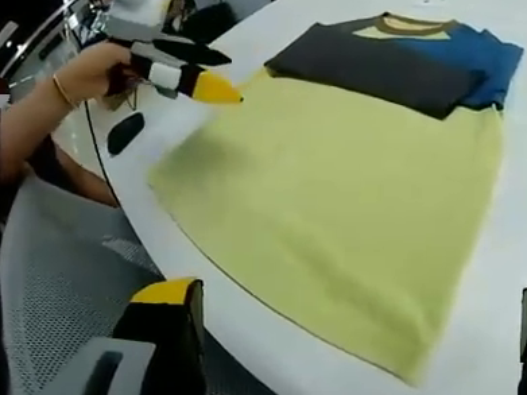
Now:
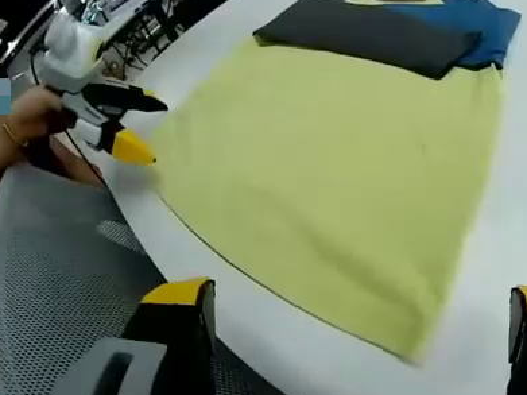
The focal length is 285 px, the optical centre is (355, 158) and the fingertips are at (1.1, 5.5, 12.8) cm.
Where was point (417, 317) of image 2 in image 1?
[415, 343]
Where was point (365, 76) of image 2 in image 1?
[372, 113]
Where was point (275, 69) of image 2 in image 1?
[285, 102]
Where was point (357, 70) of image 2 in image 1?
[364, 107]
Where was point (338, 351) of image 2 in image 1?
[340, 368]
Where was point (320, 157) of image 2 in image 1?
[328, 192]
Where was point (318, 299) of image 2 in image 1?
[322, 322]
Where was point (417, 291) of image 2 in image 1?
[416, 319]
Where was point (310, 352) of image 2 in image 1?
[314, 369]
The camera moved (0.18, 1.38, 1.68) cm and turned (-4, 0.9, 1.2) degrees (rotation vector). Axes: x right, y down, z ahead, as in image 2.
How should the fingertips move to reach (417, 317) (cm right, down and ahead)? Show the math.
Match in image 1: (415, 343)
Lens distortion: too large to triangulate
Depth by eye ≈ 13.7 cm
Right of the camera ≈ 3.4 cm
Down from the camera ≈ 8.8 cm
From the fingertips = (right, down, depth) - fingertips = (3.4, 8.8, 13.7) - (1.1, 5.5, 12.8) = (2.3, 3.3, 0.9) cm
Between the fingers? no
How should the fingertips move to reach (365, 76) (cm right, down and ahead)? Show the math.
Match in image 1: (372, 113)
Lens distortion: too large to triangulate
Depth by eye ≈ 27.1 cm
Right of the camera ≈ 1.0 cm
Down from the camera ≈ -8.1 cm
From the fingertips = (right, down, depth) - fingertips = (1.0, -8.1, 27.1) - (1.1, 5.5, 12.8) = (-0.1, -13.6, 14.3) cm
Between the fingers? no
